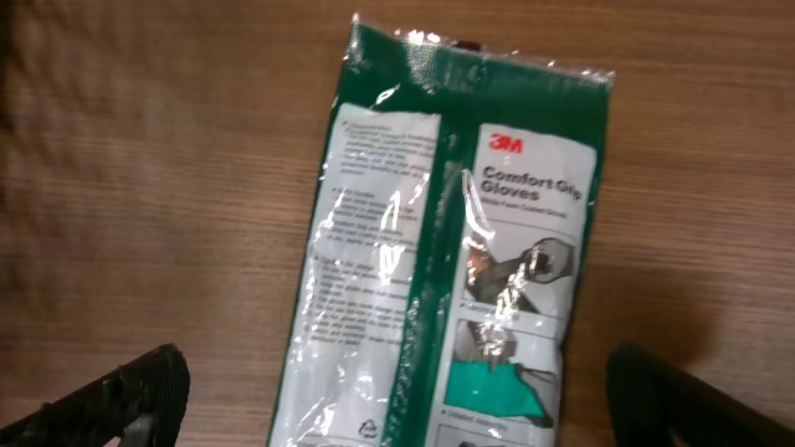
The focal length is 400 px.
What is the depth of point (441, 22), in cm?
21.9
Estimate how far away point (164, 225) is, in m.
0.205
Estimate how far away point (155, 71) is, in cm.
21.6
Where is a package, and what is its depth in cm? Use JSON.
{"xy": [465, 154], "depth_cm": 19.3}
